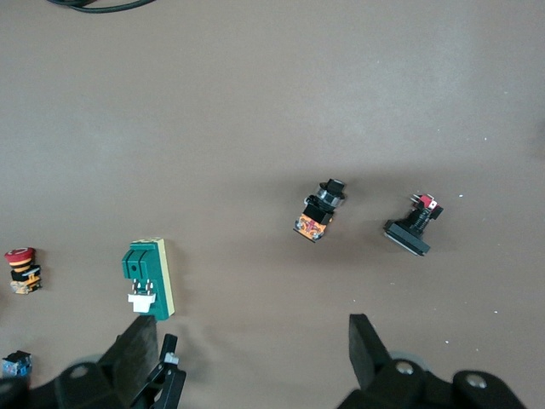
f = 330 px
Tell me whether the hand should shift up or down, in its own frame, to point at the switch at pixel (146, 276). down
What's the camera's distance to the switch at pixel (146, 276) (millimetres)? 456 mm
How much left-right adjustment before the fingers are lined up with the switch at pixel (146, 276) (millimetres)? 164 mm to the left
